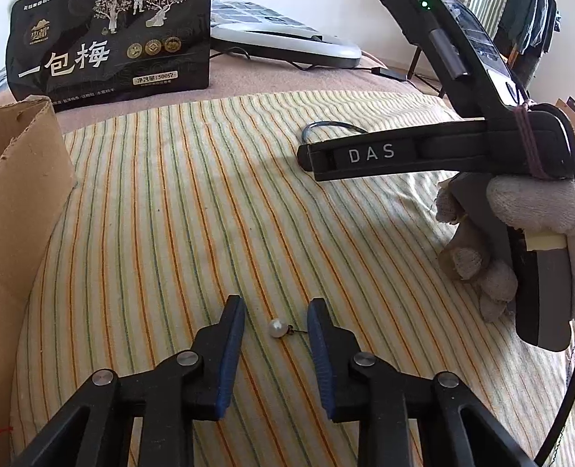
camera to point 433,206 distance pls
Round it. 8 inches.
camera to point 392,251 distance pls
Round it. 6 inches.
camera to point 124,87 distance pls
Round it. 9 inches.
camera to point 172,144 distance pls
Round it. 7 inches.
